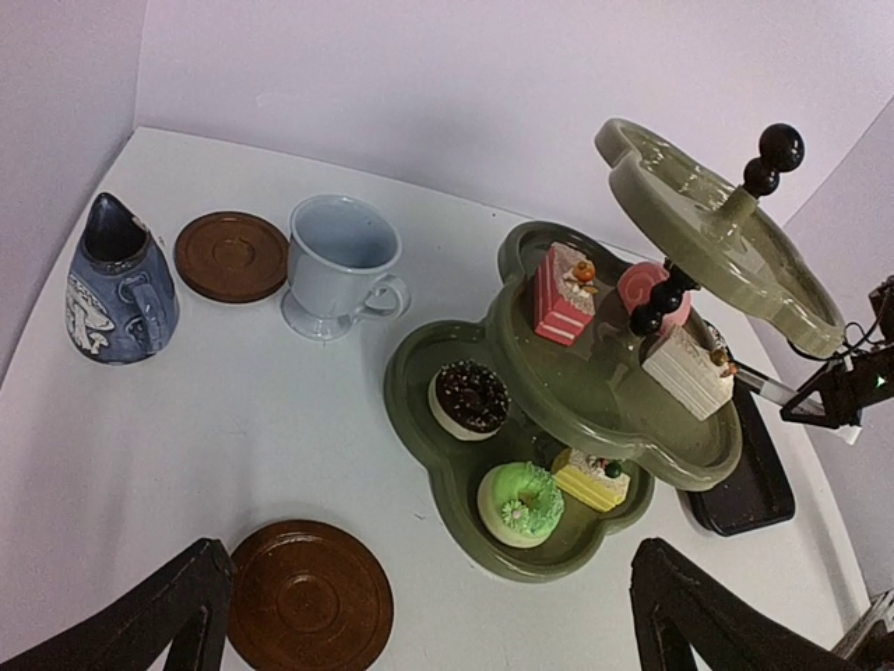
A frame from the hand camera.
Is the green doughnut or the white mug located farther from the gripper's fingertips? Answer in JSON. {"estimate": "white mug"}
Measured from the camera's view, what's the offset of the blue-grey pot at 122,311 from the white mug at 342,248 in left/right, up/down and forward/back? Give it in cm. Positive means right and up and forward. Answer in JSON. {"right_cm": -13.4, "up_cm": -5.4, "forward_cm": -11.2}
